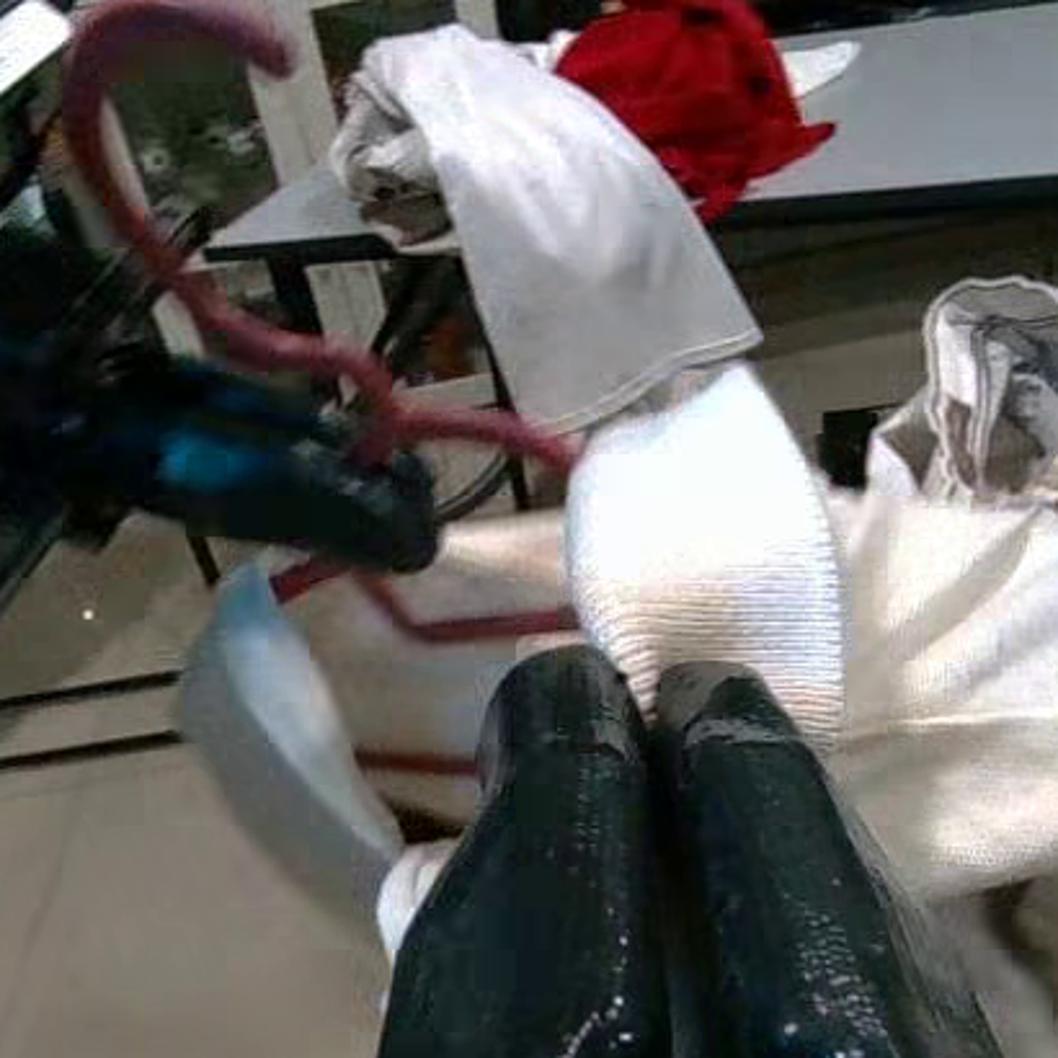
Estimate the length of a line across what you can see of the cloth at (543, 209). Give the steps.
Actual size ≈ 17.2 cm
Endpoints: (467, 268), (633, 140)
Size in pixels = √((633 - 467)² + (268 - 140)²) = 210 px
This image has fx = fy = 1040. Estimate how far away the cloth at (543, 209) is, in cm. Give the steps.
Depth = focal length · actual size / size in pixels = 1040 · 17.2 / 210 = 85.2 cm
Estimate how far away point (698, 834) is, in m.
0.069
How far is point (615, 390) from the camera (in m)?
0.910
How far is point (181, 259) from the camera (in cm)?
19.8
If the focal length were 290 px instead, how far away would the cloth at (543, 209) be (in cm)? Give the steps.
Depth = focal length · actual size / size in pixels = 290 · 17.2 / 210 = 23.8 cm
